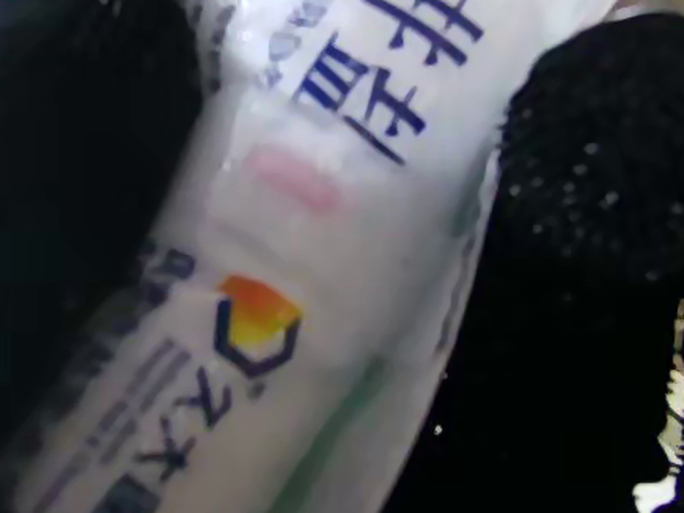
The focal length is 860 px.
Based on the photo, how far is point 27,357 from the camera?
6.6 cm

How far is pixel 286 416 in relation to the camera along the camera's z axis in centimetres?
7.6

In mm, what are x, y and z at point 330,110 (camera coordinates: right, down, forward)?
(-1, -14, 81)

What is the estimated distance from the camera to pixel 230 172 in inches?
3.09

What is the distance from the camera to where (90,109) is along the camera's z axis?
0.235ft

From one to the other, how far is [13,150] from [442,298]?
41mm

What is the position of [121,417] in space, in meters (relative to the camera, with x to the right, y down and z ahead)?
(-0.019, 0.014, 0.071)

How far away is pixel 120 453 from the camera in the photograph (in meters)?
0.071

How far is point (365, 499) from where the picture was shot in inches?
3.11

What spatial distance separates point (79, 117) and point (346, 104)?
0.99 inches

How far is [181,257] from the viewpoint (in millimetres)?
76

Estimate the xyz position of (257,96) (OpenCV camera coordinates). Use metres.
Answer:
(-0.008, -0.015, 0.081)

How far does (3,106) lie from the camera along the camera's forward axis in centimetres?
6.6

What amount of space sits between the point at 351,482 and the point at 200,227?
2.6 cm

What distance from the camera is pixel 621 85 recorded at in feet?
0.238
